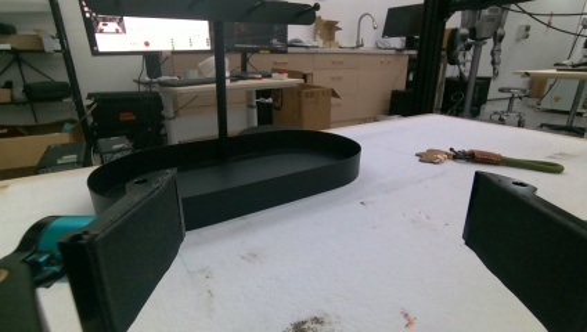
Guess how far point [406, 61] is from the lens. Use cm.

Approx. 348.2 centimeters

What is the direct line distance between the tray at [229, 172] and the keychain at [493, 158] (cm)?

Approx. 34.6 centimeters

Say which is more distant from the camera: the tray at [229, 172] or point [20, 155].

Point [20, 155]

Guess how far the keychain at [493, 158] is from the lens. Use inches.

Approx. 15.6 inches

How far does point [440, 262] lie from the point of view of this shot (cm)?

Approx. 21.0 centimeters

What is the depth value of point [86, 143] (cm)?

Approx. 154.0 centimeters

